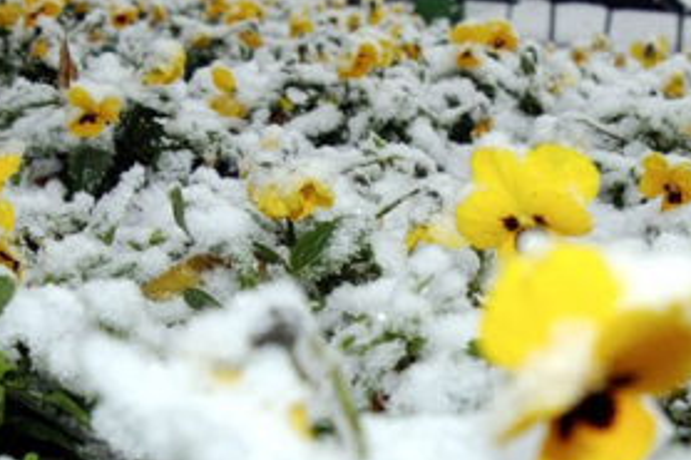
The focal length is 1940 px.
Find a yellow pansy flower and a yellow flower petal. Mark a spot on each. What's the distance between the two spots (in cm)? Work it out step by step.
Yellow pansy flower: at (590, 359), depth ≈ 42.1 cm
Yellow flower petal: at (545, 302), depth ≈ 42.4 cm
Offset in the image plane ≈ 1.6 cm
Depth offset = 42.4 - 42.1 = 0.3 cm
Total distance = sqrt(offset in the image plane^2 + depth offset^2) = sqrt(1.6^2 + 0.3^2) = 1.6 cm
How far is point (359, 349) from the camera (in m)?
0.534
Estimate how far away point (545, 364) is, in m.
0.420
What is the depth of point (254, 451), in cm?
43.0
